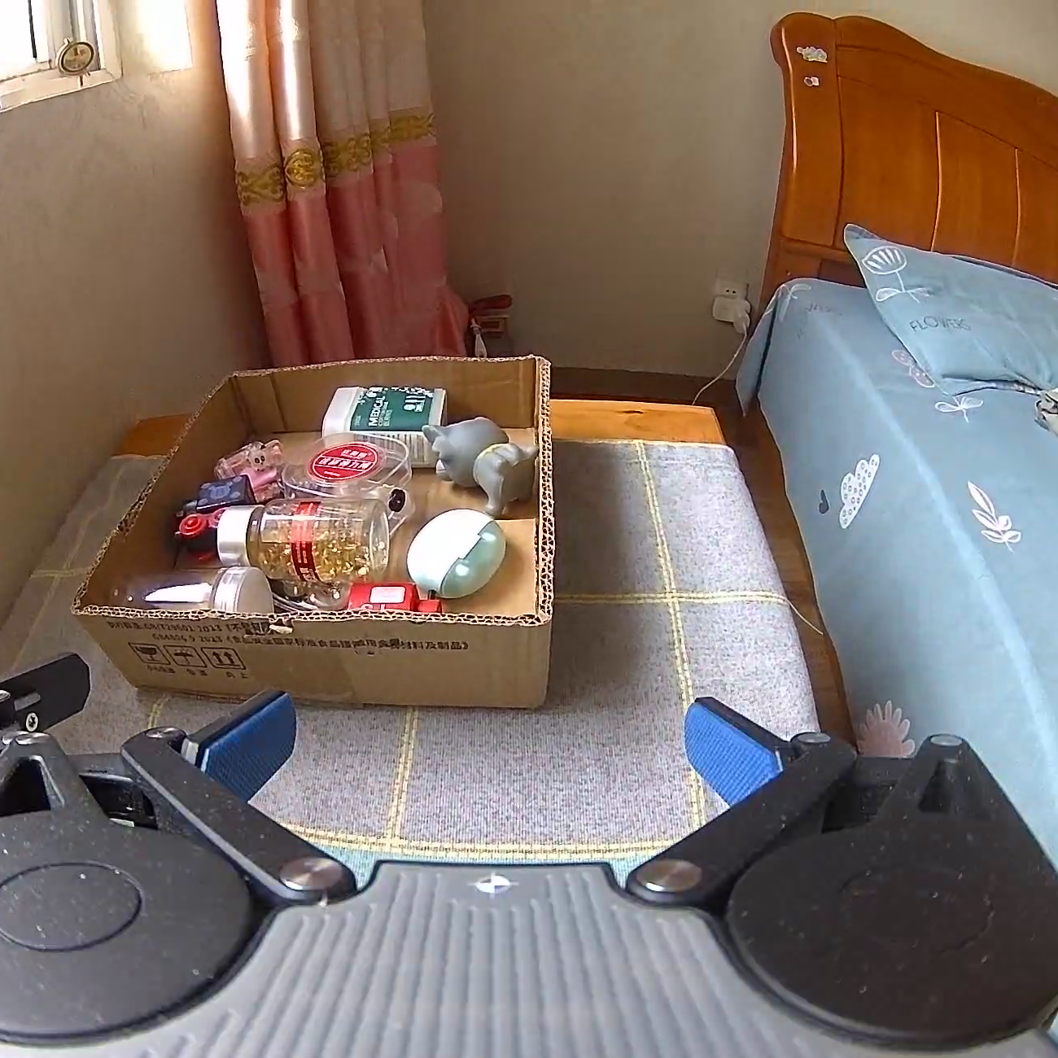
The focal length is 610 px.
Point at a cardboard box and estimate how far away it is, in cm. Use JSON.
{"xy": [351, 660], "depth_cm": 27.9}
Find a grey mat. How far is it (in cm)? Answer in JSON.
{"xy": [636, 570], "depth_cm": 38.0}
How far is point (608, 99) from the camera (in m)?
0.992
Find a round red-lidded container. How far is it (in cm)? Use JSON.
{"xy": [347, 465], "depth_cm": 36.7}
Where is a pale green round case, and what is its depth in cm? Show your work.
Pixel: (456, 554)
Edges: (425, 524), (485, 583)
Span in pixels = sqrt((485 - 425)^2 + (583 - 524)^2) = 84 px
Physical span ≈ 4.9 cm
Distance = focal length * physical span / span in pixels = 610 * 4.9 / 84 = 35.6 cm
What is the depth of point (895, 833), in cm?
5.5
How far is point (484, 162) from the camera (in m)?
1.119
